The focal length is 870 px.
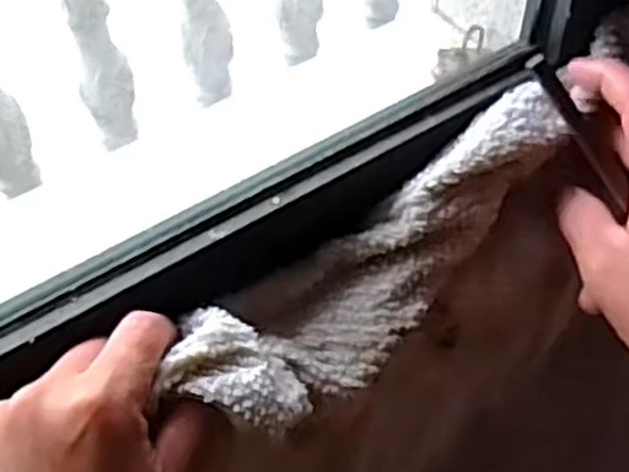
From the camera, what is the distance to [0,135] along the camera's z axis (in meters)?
1.39

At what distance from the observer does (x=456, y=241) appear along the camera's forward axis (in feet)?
1.19

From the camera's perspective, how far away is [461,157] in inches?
14.01

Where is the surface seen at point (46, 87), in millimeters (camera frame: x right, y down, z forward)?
(-430, -237, 1384)

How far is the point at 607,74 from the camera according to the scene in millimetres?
356

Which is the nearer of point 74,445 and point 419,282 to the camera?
point 74,445

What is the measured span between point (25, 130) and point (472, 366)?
1.17 m

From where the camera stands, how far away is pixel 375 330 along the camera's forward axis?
13.68 inches

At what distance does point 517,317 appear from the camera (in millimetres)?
400

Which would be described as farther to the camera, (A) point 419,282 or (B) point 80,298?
(A) point 419,282

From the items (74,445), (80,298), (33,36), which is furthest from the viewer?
(33,36)

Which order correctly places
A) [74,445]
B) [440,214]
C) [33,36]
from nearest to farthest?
1. [74,445]
2. [440,214]
3. [33,36]

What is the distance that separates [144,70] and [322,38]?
35.3 cm

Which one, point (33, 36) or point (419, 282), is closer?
point (419, 282)

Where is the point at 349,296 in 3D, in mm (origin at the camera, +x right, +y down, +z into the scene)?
(14, 25, 355)

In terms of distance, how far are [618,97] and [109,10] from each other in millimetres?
1144

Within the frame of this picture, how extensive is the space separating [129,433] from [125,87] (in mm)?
1265

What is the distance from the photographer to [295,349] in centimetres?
33.8

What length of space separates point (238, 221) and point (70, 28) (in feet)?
3.61

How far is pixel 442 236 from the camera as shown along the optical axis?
14.15 inches

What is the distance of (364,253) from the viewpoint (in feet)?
1.17

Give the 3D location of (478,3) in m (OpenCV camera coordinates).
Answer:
(0.093, -0.132, 0.497)

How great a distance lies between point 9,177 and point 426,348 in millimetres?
1202
